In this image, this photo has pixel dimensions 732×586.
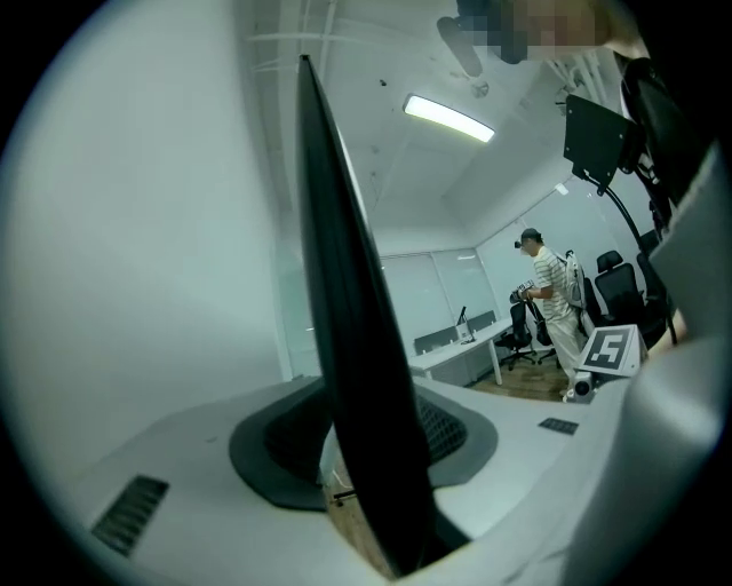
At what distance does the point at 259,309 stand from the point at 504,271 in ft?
11.994

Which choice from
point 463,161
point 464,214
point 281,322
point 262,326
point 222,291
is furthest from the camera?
point 464,214

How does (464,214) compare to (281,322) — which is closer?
(281,322)

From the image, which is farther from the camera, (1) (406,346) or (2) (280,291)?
(1) (406,346)

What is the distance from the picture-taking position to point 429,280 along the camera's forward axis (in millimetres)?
2657

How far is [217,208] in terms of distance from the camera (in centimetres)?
58.8

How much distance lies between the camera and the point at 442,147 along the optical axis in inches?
79.75

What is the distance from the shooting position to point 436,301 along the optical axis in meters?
2.587

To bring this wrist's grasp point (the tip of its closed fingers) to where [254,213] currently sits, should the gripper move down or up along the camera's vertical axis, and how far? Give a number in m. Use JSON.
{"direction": "up", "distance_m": 0.659}

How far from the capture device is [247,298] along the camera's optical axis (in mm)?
855

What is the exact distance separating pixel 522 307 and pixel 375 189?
289.6 cm

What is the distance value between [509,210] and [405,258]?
207.0cm

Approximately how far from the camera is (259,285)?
106.8cm

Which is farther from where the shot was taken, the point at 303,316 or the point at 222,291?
the point at 303,316

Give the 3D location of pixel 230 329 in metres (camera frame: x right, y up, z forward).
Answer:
(-0.572, -0.157, 0.615)

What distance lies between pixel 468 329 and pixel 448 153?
110.37 inches

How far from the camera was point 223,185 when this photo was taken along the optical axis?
625mm

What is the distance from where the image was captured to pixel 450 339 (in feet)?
7.983

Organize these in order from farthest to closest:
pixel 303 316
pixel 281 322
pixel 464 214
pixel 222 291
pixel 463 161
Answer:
pixel 464 214
pixel 463 161
pixel 303 316
pixel 281 322
pixel 222 291

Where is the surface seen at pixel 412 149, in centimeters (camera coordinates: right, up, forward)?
(67.4, 205.9, 202.1)

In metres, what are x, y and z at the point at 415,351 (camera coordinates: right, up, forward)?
(0.707, -0.842, 2.303)

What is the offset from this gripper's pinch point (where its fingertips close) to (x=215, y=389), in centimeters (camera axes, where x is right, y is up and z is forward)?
(-49.3, -26.3, 29.9)

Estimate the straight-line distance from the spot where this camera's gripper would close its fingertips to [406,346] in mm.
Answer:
2387

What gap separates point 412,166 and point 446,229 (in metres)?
1.329

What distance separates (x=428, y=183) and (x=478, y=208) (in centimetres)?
109.6

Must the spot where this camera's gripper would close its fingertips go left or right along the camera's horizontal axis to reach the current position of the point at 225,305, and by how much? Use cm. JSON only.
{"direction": "left", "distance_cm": 59.7}

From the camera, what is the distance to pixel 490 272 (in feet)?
9.591
